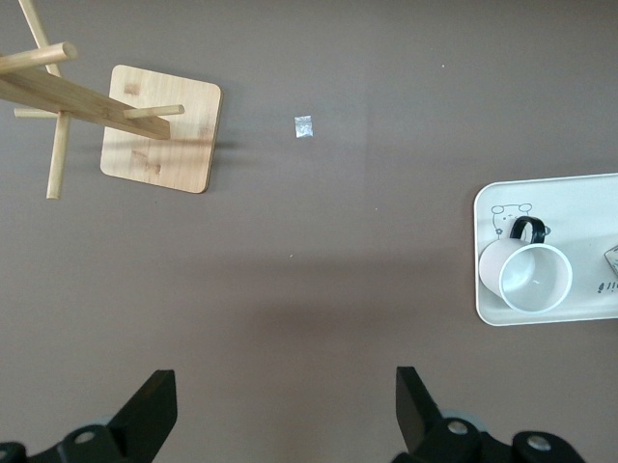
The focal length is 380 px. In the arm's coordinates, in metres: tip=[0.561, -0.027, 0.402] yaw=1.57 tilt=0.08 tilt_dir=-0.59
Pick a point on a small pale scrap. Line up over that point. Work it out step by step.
Small pale scrap: at (303, 122)
Spot straight below the gripper: (316, 237)
Offset right in the image ~ -0.015 m
Offset up in the image ~ 0.166 m
Image right, in the arm's axes = (cos(yaw), sin(yaw)) = (cos(1.57), sin(1.57)) = (0.001, 1.000)
Image up, in the arm's axes = (-sin(yaw), cos(yaw)) = (-1.000, 0.001)
Move = offset right * image right + offset up * image up = -0.015 * (0.001, 1.000) + 0.166 * (-1.000, 0.001) = (-0.166, -0.015) m
Goal = tip + move = (0.561, -0.027) + (-0.166, -0.015) = (0.395, -0.042) m
Length of the move = sqrt((-0.166)**2 + (-0.015)**2) = 0.167 m
Lined up to begin with (within 0.02 m)? 0.167 >= 0.02, so no
